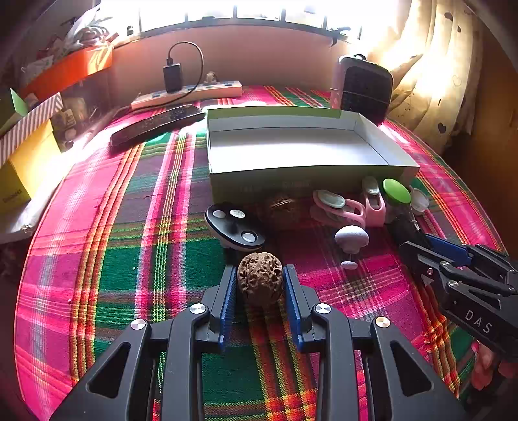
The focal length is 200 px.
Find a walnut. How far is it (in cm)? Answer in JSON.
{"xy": [259, 272], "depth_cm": 10.1}
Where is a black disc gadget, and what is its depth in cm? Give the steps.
Pixel: (238, 230)
Opposite edges: (205, 212), (263, 245)
Apparent span = √((263 − 205)² + (245 − 212)²) = 67 px
Physical span ≈ 4.4 cm
Depth = focal length × physical span / apparent span = 200 × 4.4 / 67 = 13.1 cm
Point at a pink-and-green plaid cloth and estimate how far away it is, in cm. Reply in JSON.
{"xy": [123, 246], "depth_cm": 13.3}
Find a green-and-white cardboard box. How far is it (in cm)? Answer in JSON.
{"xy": [265, 151], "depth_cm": 21.9}
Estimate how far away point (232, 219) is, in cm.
13.3
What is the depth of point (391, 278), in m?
0.126
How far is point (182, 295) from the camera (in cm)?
11.5
